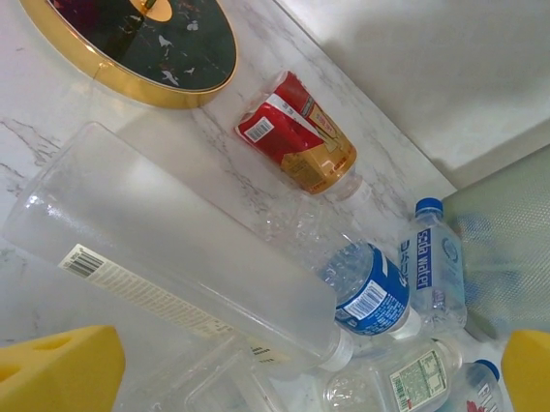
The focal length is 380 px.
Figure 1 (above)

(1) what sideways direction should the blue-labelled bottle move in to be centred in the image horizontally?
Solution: left
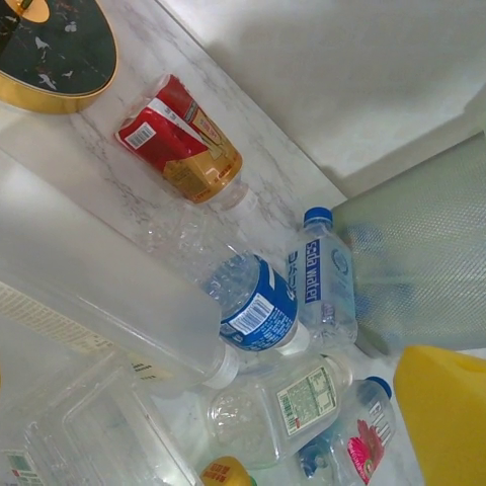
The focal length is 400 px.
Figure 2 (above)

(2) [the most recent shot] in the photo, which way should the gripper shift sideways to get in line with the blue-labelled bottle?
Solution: right
